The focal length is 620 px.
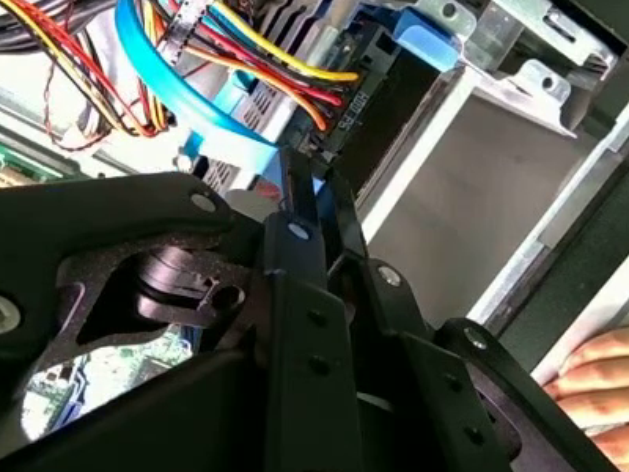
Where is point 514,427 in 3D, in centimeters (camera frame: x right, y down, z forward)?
(3.5, 3.3, 11.0)

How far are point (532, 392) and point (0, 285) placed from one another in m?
0.092

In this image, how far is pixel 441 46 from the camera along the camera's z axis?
160 mm

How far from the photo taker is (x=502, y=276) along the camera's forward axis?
186 millimetres

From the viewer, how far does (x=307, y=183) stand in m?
0.148

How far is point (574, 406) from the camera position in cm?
40.6

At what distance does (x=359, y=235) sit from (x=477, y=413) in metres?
0.055

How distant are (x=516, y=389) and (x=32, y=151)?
257mm

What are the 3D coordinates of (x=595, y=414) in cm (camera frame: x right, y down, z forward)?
(17.5, 11.2, 40.0)

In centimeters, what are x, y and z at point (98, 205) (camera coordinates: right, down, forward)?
(-3.3, -0.5, 9.4)

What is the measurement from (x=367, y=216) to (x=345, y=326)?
91mm

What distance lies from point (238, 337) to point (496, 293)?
0.109m

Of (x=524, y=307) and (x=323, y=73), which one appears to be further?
(x=524, y=307)

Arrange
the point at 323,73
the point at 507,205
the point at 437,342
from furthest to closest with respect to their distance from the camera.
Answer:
1. the point at 507,205
2. the point at 323,73
3. the point at 437,342

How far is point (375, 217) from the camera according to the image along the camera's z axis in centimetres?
18.5

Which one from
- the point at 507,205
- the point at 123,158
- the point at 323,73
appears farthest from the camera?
the point at 123,158

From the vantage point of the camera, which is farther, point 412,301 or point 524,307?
point 524,307

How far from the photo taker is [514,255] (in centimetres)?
18.5

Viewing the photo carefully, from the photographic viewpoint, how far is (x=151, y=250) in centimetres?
10.2

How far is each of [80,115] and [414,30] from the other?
187mm

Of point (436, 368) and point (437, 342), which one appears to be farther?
point (437, 342)

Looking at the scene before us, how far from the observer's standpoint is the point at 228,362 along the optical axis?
8.8 cm

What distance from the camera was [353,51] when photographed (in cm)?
16.9
